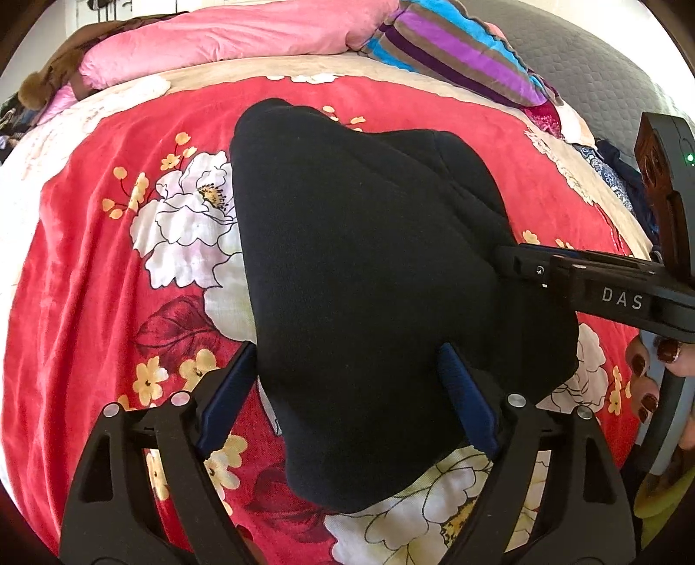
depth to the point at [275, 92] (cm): 29.7
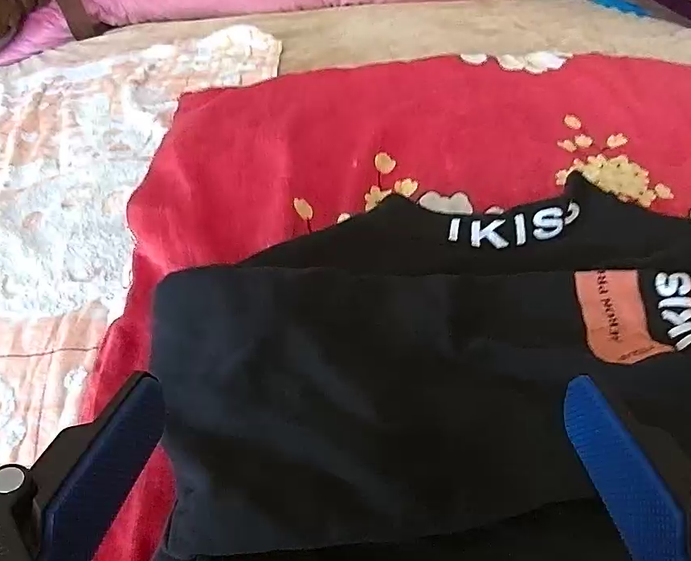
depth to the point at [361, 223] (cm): 30.1
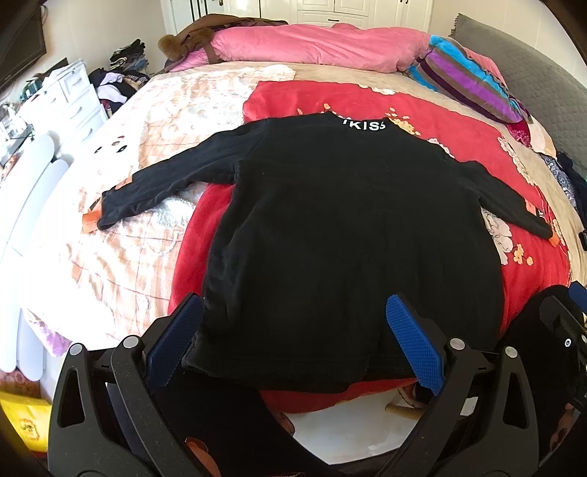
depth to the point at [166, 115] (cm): 48.9
